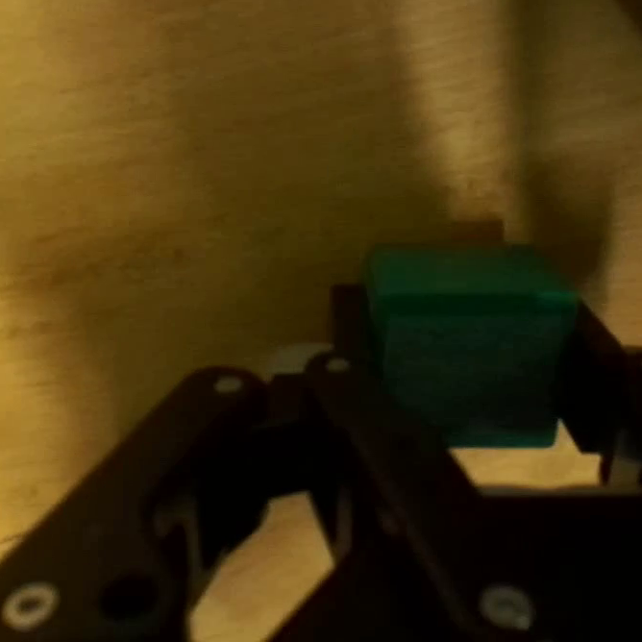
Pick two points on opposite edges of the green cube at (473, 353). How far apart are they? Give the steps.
True size ≈ 4.7 cm
Edge pixels: (473, 247), (473, 447)
Apparent size = 447 - 247 = 200 px
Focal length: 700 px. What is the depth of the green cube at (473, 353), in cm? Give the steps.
Depth = focal length · true size / apparent size = 700 · 4.7 / 200 = 16.4 cm
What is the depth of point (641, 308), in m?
0.192
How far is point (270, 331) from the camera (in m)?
0.188
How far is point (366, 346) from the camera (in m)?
0.141
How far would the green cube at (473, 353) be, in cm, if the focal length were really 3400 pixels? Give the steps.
Depth = focal length · true size / apparent size = 3400 · 4.7 / 200 = 79.9 cm
